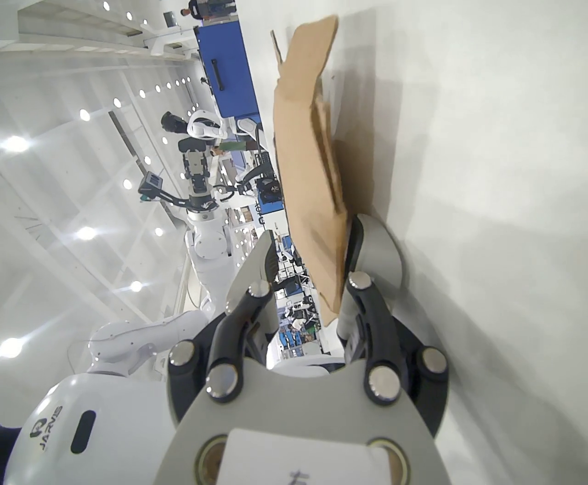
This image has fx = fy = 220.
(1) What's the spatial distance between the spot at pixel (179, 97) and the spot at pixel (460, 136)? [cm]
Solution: 820.7 cm
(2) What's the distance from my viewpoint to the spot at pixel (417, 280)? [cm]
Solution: 7.8 cm
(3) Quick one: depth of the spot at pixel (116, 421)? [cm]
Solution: 35.2 cm
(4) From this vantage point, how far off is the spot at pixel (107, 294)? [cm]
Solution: 412.4 cm
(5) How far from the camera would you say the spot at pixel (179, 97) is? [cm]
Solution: 623.1 cm
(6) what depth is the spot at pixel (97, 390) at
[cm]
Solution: 37.6 cm
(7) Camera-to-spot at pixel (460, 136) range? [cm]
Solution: 5.0 cm
